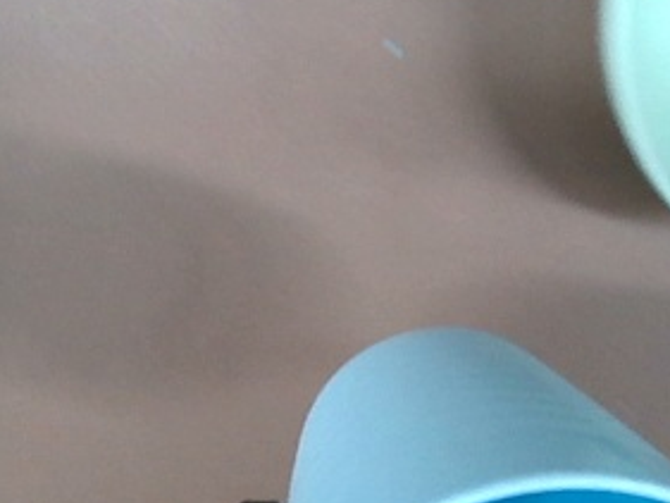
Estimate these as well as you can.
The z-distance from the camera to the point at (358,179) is 0.273 meters.
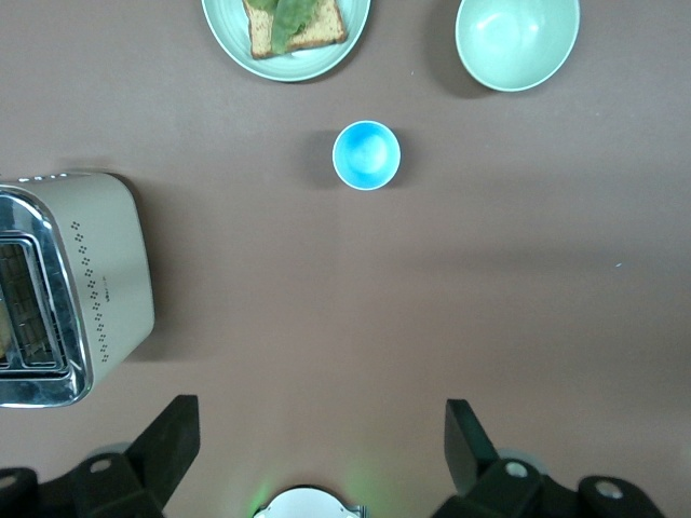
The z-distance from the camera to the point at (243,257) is 0.599 meters.
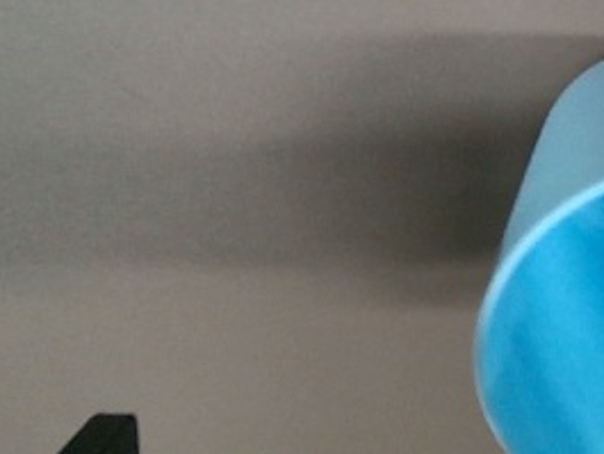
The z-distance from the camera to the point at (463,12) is 0.198 meters.
